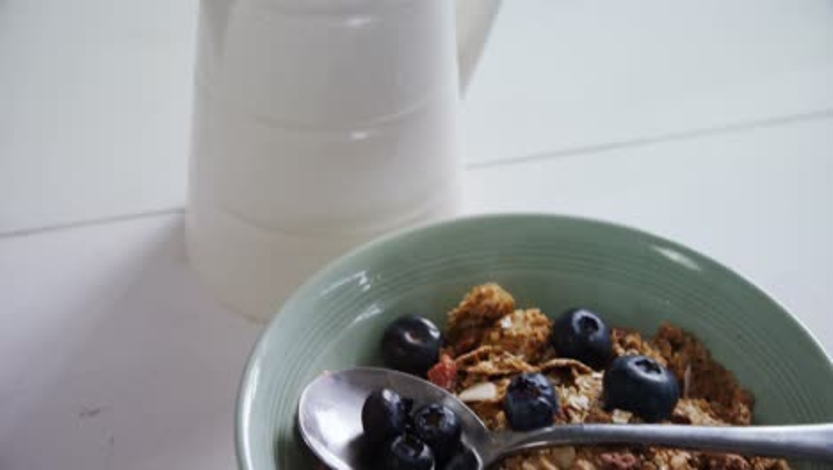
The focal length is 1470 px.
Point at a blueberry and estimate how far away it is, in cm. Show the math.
Pixel: (641, 388)
Opposite edges: (606, 374), (677, 399)
Apparent span = sqrt((677 - 606)**2 + (399 - 374)**2) = 75 px
Actual span ~ 1.6 cm
Depth = focal length * actual span / apparent span = 1470 * 1.6 / 75 = 31.4 cm
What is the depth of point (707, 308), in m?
0.336
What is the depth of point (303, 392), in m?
0.314
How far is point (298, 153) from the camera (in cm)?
33.8
